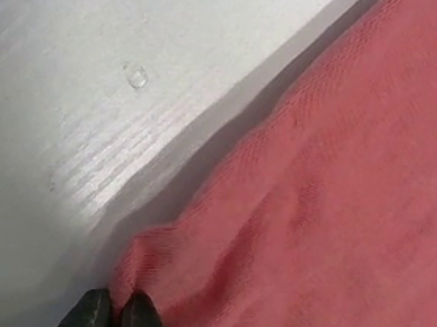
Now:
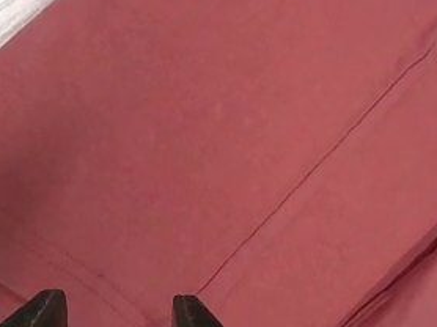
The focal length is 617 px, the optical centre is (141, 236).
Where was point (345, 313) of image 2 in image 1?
out of view
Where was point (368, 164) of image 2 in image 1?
out of view
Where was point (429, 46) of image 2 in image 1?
out of view
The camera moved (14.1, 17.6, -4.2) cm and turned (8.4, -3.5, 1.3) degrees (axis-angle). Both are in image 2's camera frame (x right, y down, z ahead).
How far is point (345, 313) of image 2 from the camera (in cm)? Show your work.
In image 1: out of view, so can't triangulate
Depth ≈ 28.7 cm
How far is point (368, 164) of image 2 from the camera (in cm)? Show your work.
In image 1: out of view, so can't triangulate
Depth ≈ 27.4 cm
